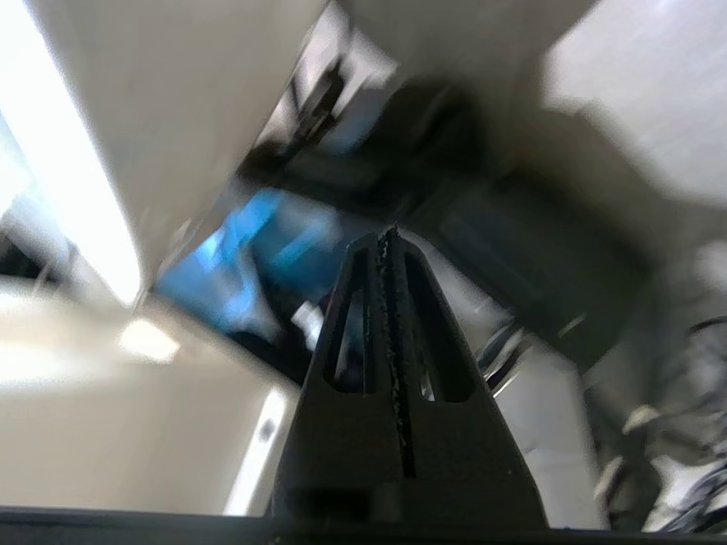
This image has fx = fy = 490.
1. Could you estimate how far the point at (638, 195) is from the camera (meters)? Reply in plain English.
Depth: 0.455 m.
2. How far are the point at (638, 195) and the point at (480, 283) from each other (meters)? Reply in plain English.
About 0.205 m, straight-line.
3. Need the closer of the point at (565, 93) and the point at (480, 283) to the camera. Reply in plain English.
Should be the point at (480, 283).
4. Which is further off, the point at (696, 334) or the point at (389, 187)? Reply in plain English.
It would be the point at (696, 334).
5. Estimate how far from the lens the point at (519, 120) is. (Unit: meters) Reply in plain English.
About 0.496 m from the camera.
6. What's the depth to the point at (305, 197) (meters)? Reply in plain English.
Its depth is about 0.412 m.
